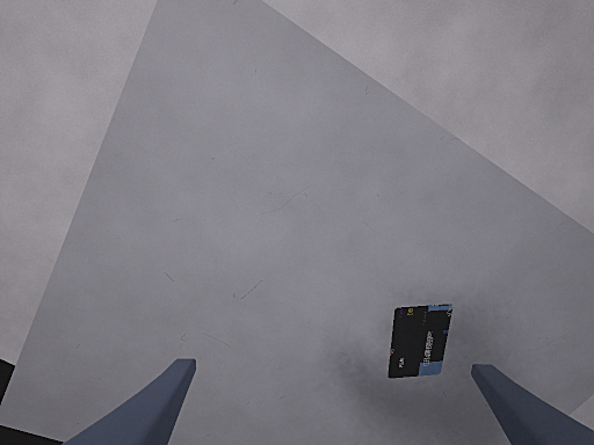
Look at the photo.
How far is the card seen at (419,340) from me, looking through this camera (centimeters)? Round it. 32
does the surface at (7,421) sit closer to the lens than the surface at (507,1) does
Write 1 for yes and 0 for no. 0
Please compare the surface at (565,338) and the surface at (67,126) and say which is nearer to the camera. surface at (67,126)
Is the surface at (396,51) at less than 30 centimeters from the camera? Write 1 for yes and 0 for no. 1
